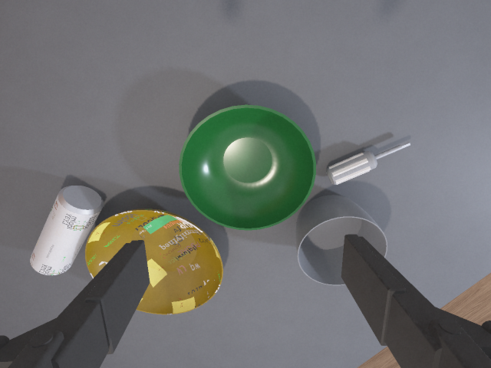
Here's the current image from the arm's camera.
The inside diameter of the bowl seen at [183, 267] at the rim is 19 centimetres.
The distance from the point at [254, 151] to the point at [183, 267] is 23 centimetres.
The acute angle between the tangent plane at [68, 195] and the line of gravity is 0 deg.
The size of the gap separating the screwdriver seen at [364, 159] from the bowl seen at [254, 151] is 3 centimetres.
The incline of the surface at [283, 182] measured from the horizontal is 37 deg.
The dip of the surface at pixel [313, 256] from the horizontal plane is 81 deg.
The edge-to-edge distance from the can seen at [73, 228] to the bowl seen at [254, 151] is 12 centimetres.
